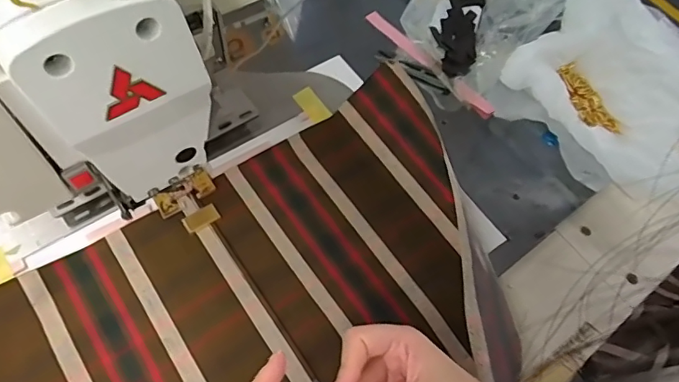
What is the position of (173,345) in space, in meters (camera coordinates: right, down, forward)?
(-0.141, 0.132, 0.432)

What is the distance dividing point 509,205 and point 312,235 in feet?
0.705

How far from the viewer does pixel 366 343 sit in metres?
0.316

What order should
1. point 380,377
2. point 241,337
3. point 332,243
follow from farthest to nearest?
1. point 332,243
2. point 241,337
3. point 380,377

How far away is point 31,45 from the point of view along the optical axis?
26.0 centimetres

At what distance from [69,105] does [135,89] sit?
36 millimetres

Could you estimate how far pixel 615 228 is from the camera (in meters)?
0.544

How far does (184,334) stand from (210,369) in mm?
39

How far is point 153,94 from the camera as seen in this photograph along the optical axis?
12.44 inches

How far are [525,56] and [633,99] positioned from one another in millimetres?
156

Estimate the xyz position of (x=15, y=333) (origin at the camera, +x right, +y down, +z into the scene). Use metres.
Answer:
(-0.267, 0.118, 0.429)

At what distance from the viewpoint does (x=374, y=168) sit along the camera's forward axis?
533 mm

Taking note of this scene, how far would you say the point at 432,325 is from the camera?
456mm

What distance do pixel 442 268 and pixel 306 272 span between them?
13.9cm

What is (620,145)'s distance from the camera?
1.817 ft

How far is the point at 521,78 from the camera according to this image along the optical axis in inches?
23.22

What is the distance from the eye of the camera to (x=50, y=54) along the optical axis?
267 millimetres

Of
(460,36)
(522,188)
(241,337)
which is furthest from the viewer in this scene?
(460,36)

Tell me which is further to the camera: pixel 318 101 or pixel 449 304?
pixel 318 101

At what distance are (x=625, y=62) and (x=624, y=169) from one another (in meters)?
0.154

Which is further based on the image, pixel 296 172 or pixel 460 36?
pixel 460 36

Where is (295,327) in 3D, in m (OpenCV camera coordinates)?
(-0.038, 0.121, 0.440)

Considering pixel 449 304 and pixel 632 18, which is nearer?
pixel 449 304
